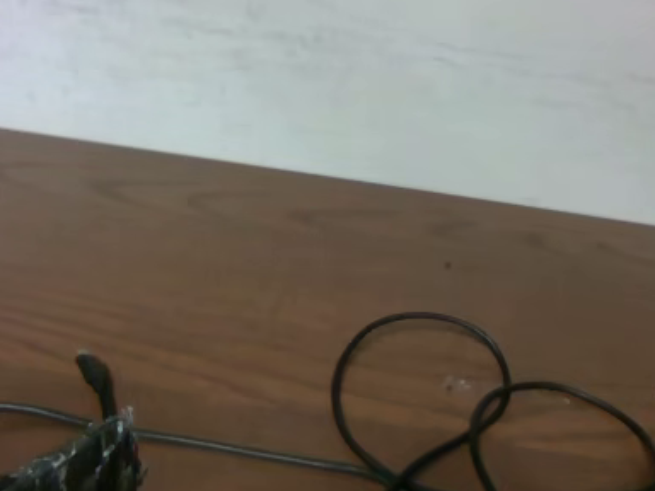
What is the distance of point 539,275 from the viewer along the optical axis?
46.7 centimetres

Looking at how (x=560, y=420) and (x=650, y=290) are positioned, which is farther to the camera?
(x=650, y=290)

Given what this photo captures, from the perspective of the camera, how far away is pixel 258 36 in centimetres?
56.5

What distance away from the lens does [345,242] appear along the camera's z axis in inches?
19.63

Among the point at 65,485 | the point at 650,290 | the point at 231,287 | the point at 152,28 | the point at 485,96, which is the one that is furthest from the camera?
the point at 152,28

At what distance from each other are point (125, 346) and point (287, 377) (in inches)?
4.12

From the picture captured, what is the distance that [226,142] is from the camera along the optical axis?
0.63 metres

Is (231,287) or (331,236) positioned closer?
(231,287)

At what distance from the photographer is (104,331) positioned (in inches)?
14.84

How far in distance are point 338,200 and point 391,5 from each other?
0.631 ft

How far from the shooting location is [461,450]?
299 millimetres

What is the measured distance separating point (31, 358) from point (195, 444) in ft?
0.41

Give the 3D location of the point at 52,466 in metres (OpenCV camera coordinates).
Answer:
(-0.039, 0.032, 0.083)

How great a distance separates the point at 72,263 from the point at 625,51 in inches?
20.39

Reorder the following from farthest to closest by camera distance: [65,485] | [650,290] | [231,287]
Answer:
[650,290]
[231,287]
[65,485]

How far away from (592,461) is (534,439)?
0.03 meters

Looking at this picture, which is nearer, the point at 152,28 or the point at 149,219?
the point at 149,219

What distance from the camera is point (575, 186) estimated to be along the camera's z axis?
1.873ft

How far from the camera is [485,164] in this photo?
1.902 ft

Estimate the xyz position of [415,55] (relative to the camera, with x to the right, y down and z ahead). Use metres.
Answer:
(0.087, -0.186, 0.541)

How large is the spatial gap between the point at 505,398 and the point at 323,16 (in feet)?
1.30

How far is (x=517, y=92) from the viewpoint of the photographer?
538 mm

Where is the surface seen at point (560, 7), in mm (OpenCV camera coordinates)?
(217, -222, 497)
